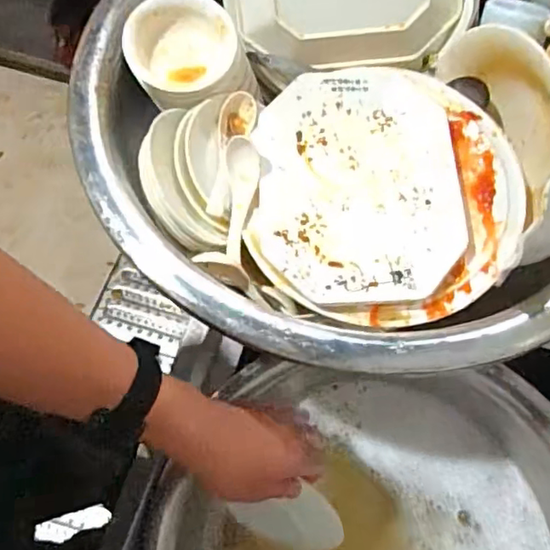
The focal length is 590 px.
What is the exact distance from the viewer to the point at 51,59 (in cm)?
169.1

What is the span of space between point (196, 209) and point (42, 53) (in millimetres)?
1386

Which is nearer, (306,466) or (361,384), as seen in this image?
(306,466)

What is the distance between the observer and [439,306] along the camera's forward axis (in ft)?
1.83

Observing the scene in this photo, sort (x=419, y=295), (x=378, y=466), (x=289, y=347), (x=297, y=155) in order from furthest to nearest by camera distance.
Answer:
(x=378, y=466)
(x=297, y=155)
(x=419, y=295)
(x=289, y=347)

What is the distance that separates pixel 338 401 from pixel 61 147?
1.35 metres

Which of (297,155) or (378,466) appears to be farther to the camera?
(378,466)

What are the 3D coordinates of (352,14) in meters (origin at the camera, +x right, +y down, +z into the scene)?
(0.087, -0.291, 0.634)

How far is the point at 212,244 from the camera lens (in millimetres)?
580

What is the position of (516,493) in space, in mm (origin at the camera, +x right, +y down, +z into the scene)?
(275, 247, 686)

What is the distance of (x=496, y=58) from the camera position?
2.028 feet

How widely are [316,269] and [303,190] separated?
0.282 ft

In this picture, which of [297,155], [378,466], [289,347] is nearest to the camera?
[289,347]

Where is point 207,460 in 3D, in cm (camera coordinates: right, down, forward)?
(-4.9, 13.4, 44.3)

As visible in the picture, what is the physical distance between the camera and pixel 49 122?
5.828ft

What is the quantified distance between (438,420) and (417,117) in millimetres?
355

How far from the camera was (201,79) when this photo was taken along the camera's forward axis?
2.000 ft

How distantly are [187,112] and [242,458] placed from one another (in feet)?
1.12

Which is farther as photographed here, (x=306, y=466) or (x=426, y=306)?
(x=426, y=306)

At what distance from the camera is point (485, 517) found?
0.68 m

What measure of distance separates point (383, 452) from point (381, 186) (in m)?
0.32

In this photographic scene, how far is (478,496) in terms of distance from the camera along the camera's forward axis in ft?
2.26

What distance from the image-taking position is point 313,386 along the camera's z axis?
0.72m
